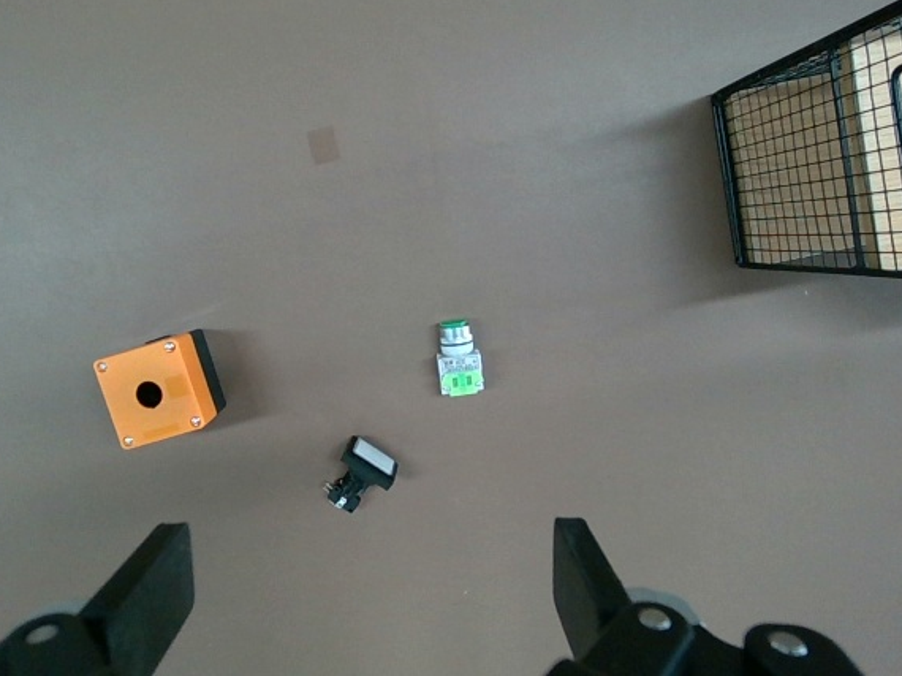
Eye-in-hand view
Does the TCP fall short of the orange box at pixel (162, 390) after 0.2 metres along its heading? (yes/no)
yes
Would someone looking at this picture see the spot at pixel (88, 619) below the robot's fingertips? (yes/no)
Yes.
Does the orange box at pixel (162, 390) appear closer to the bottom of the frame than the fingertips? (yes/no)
No.
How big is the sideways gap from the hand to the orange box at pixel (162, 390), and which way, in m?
Lining my fingers up with the orange box at pixel (162, 390) takes a sideways move of 0.194 metres left.
